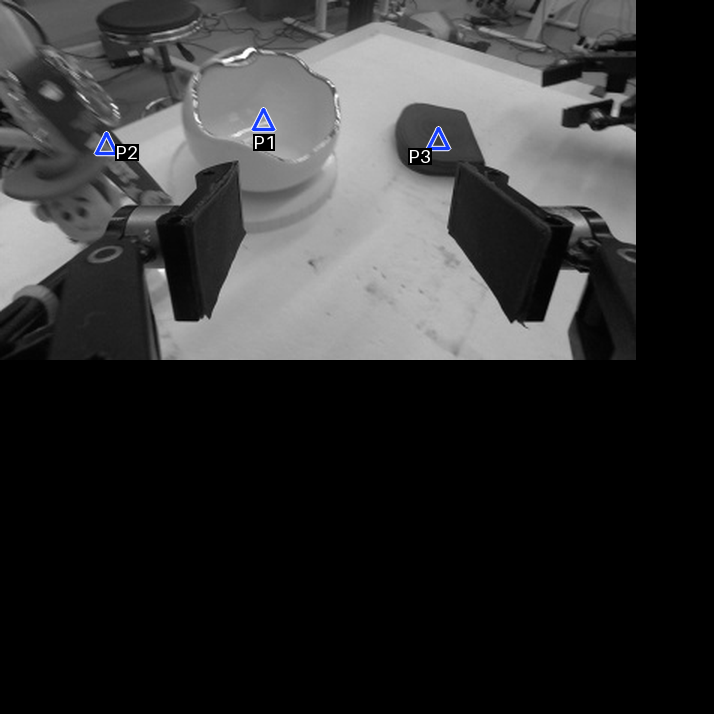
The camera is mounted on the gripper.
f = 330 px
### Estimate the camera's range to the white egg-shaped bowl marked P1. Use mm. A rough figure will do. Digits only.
326

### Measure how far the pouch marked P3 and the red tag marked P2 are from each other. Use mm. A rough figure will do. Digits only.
303

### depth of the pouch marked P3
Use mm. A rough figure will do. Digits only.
350

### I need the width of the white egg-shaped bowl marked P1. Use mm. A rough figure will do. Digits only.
120

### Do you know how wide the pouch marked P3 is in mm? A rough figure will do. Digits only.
84

